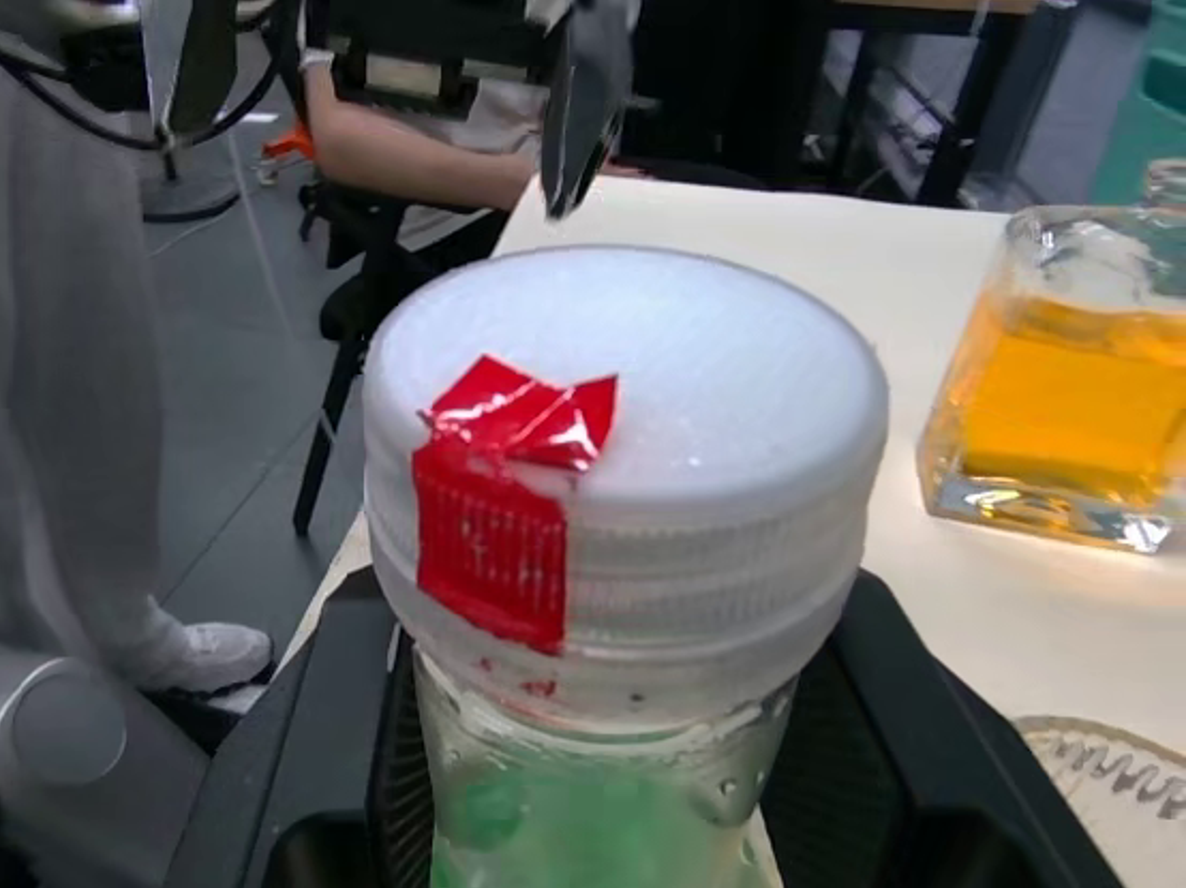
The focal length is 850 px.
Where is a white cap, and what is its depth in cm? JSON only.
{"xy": [711, 349], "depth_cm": 6.2}
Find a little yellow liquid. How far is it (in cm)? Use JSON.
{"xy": [1054, 437], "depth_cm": 32.4}
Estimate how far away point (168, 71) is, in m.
0.146
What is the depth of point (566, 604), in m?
0.055
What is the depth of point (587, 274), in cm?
7.0
